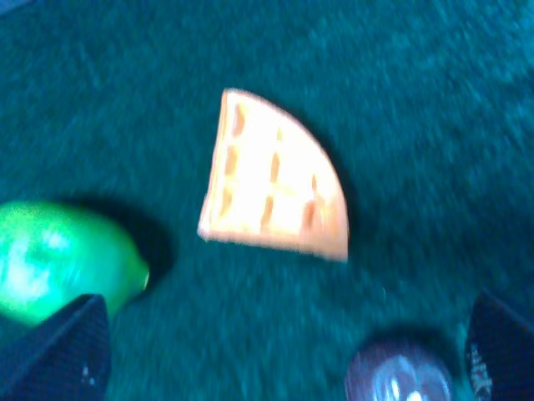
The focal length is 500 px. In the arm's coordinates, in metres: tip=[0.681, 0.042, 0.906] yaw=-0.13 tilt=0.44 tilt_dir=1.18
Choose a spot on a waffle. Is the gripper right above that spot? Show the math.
Waffle: at (275, 195)
Spot straight below the gripper: (241, 261)
Error right in the image: about 0.018 m
Error up in the image: about 0.039 m
Image right, in the arm's axes = (cos(yaw), sin(yaw)) = (cos(-0.13), sin(-0.13)) = (0.992, -0.130)
Image up, in the arm's axes = (-sin(yaw), cos(yaw)) = (0.130, 0.992)
Move = error right * image right + error up * image up = 0.018 * (0.992, -0.130) + 0.039 * (0.130, 0.992) = (0.023, 0.036) m
Target = tip + move = (0.681, 0.042) + (0.023, 0.036) = (0.704, 0.078) m
Length of the move = sqrt(0.023^2 + 0.036^2) = 0.043 m
Lined up (within 0.02 m)? 0.043 >= 0.02, so no
